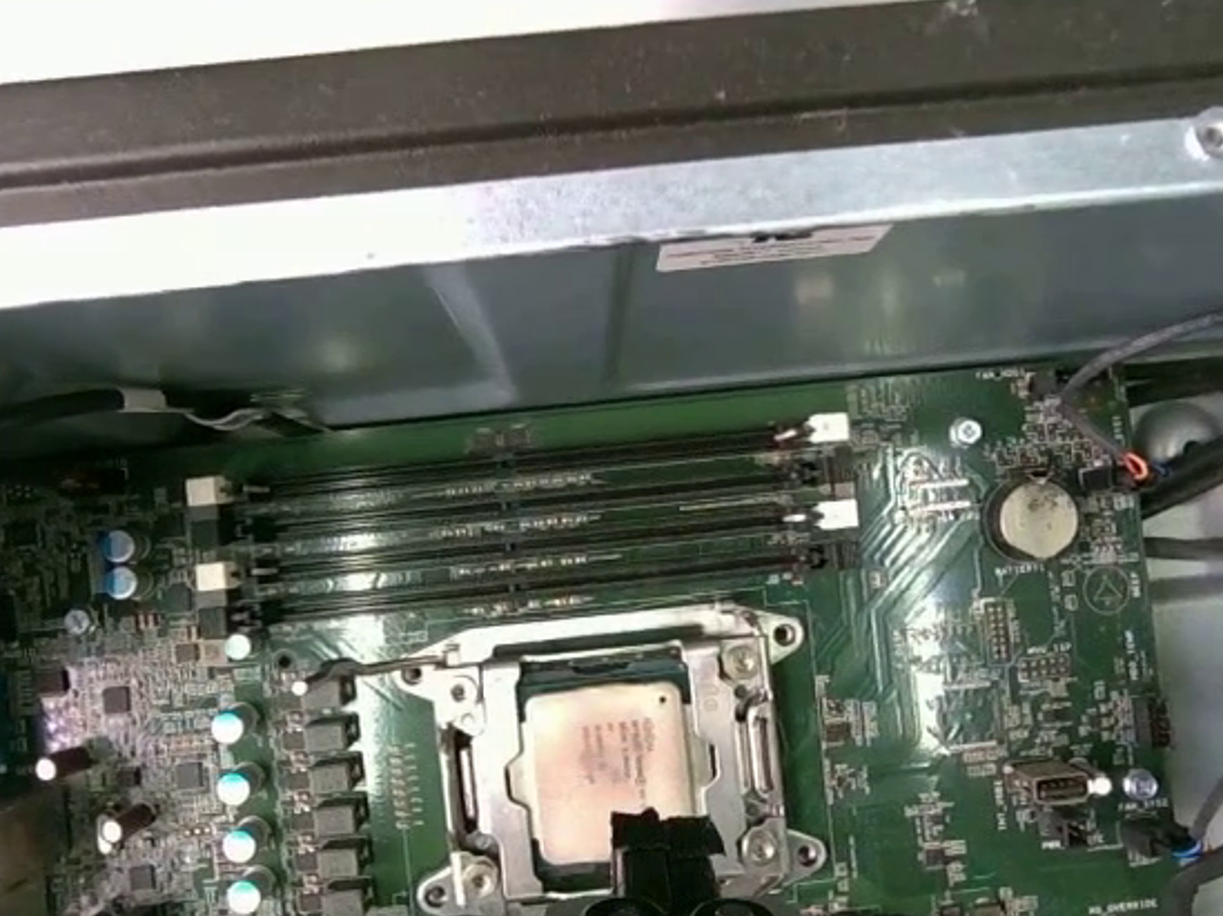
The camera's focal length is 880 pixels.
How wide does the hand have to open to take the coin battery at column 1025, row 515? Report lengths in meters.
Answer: 0.023 meters.
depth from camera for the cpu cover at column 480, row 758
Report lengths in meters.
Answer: 0.215 meters.
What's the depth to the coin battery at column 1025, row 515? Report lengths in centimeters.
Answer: 22.0 centimeters.
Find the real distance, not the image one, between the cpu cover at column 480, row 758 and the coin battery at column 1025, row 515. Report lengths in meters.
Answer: 0.148 meters.
